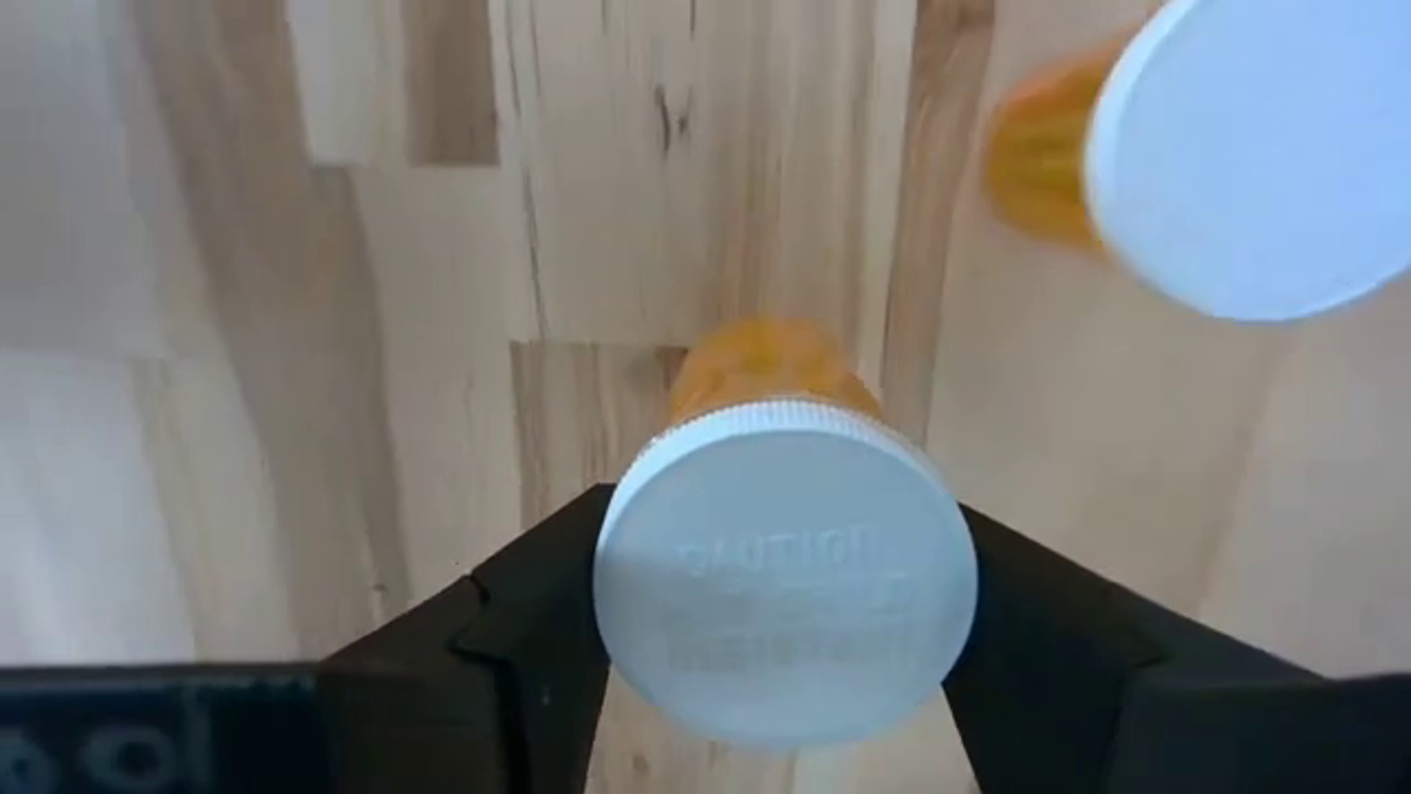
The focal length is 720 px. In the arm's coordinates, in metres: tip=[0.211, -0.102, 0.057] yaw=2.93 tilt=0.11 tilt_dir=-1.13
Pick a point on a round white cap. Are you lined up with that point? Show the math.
Round white cap: at (785, 565)
Where the gripper would land: (776, 527)
Offset right in the picture: about 0.001 m
Offset up in the picture: about 0.008 m, ignoring height (the point only appears below the landing spot because of the viewpoint)
Picture right, in the arm's axes = (cos(yaw), sin(yaw)) = (cos(2.93), sin(2.93)) = (-0.978, 0.210)
Picture up, in the arm's axes = (-sin(yaw), cos(yaw)) = (-0.210, -0.978)
Move = offset right * picture right + offset up * picture up = 0.001 * (-0.978, 0.210) + 0.008 * (-0.210, -0.978) = (-0.003, -0.008) m
Goal = tip + move = (0.211, -0.102) + (-0.003, -0.008) = (0.208, -0.110) m
Distance to move = sqrt((-0.003)^2 + (-0.008)^2) = 0.009 m
Lined up (within 0.02 m)? 0.009 < 0.02, so yes
